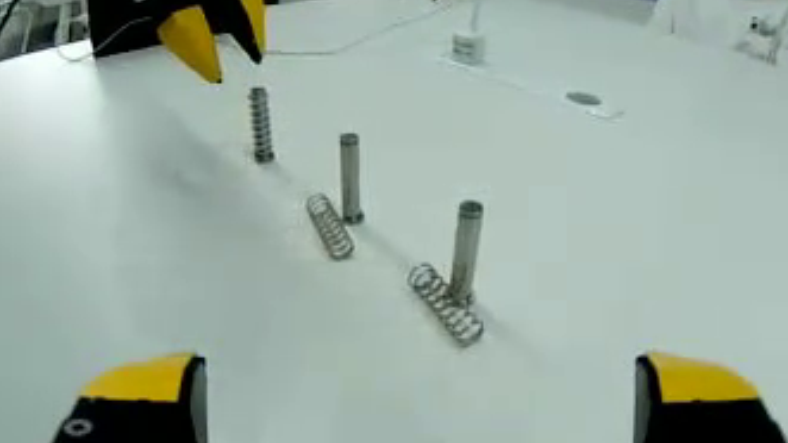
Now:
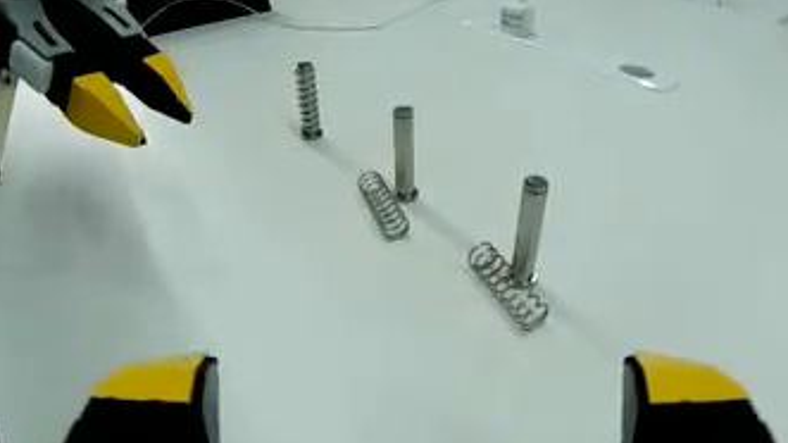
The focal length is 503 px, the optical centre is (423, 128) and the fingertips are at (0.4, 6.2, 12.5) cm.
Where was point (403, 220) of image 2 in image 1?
[348, 241]
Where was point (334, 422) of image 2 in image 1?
[284, 430]
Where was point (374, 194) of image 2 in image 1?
[321, 216]
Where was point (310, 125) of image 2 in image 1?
[263, 148]
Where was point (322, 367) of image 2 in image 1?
[272, 378]
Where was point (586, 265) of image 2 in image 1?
[524, 285]
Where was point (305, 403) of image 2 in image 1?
[257, 411]
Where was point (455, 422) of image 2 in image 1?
[397, 431]
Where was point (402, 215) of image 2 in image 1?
[348, 236]
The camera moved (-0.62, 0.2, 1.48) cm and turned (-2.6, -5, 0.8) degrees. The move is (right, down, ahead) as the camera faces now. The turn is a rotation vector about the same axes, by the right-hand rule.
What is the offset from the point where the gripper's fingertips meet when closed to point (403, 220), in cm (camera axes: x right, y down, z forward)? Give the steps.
In image 1: (348, 241)
Lens distortion: small
Corrected for the turn = (348, 241) rotated by (2.6, 5, -0.8) degrees = (394, 217)
Disparity in x = 394 − 403 = -9 px, too small to triangulate
Depth by eye ≈ 26.9 cm
Right of the camera = (x − centre x) × depth / focal length = (403 − 423) × 26.9 / 503 = -1.1 cm
Down from the camera = (y − centre y) × depth / focal length = (220 − 128) × 26.9 / 503 = 4.9 cm
Offset = (right, down, depth) − fingertips = (-1.1, 4.9, 26.9) − (0.4, 6.2, 12.5) = (-1.5, -1.3, 14.4) cm
Is that point where the fingertips would close? no
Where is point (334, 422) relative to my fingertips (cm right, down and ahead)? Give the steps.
In image 1: (284, 430)
Lens distortion: too large to triangulate
Depth by eye ≈ 16.4 cm
Right of the camera ≈ -3.3 cm
Down from the camera ≈ 11.1 cm
Offset = (right, down, depth) − fingertips = (-3.3, 11.1, 16.4) − (0.4, 6.2, 12.5) = (-3.7, 4.9, 3.9) cm
Is that point where the fingertips would close? no
